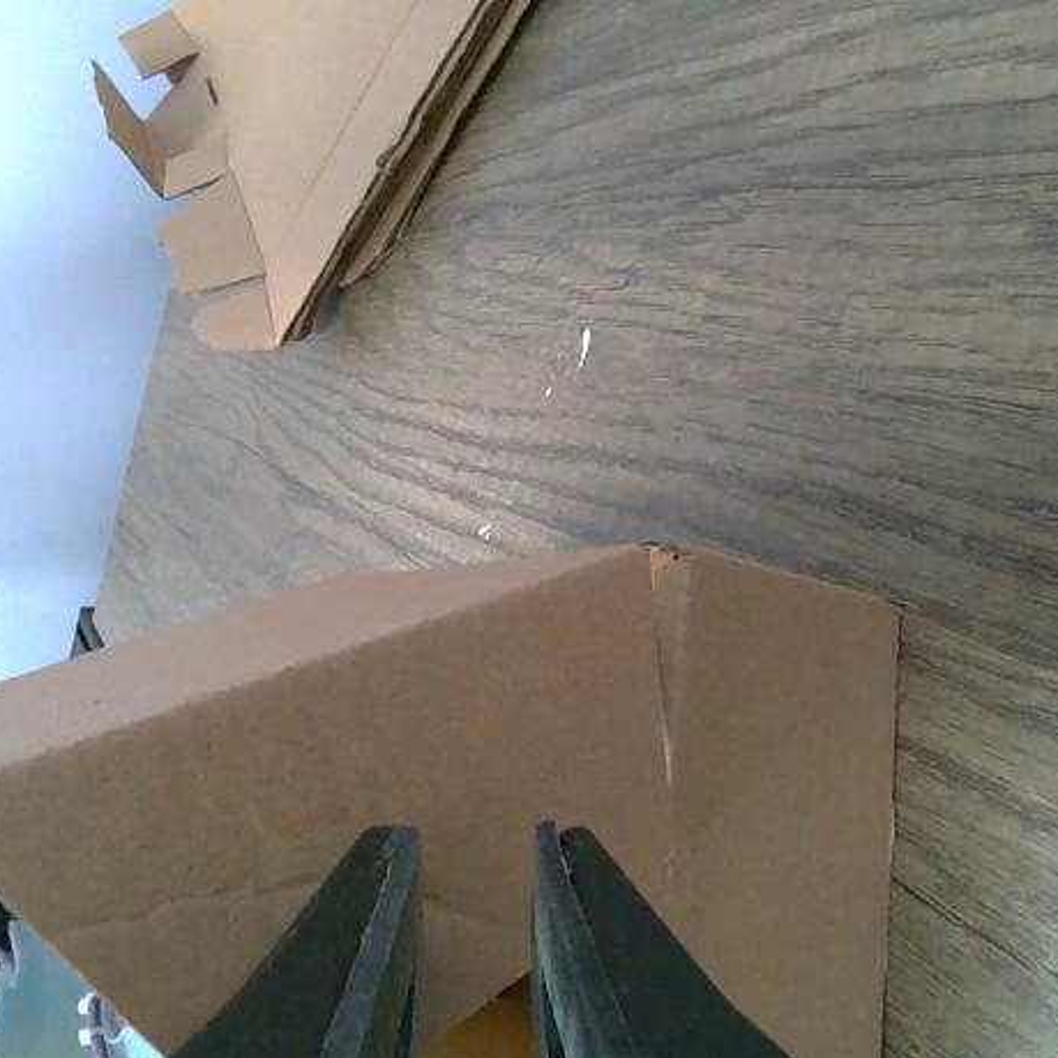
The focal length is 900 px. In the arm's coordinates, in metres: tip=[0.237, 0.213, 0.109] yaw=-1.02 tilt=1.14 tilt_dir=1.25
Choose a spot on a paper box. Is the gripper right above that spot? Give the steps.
Paper box: at (155, 794)
Where the gripper would land: (961, 870)
Error right in the image ≈ -0.014 m
Error up in the image ≈ 0.008 m
Image right, in the arm's axes = (cos(yaw), sin(yaw)) = (cos(-1.02), sin(-1.02)) = (0.523, -0.852)
Image up, in the arm's axes = (-sin(yaw), cos(yaw)) = (0.852, 0.523)
Move = error right · image right + error up · image up = -0.014 · (0.523, -0.852) + 0.008 · (0.852, 0.523) = (-0.001, 0.016) m
New position = tip + move = (0.237, 0.213) + (-0.001, 0.016) = (0.236, 0.229) m
Distance to move = √((-0.001)² + 0.016²) = 0.016 m
Lined up (within 0.02 m)? 0.016 < 0.02, so yes
